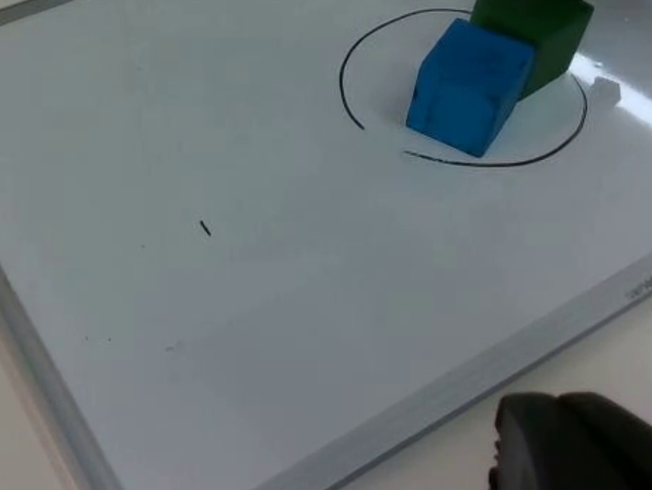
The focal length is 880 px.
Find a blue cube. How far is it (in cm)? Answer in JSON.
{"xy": [472, 75], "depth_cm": 48.5}
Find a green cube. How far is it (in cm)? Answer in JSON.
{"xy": [530, 10], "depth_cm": 51.5}
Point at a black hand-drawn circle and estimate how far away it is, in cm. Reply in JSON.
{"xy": [438, 10], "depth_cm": 60.4}
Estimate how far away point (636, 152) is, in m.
0.518
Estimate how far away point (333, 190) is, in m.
0.502
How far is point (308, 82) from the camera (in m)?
0.560
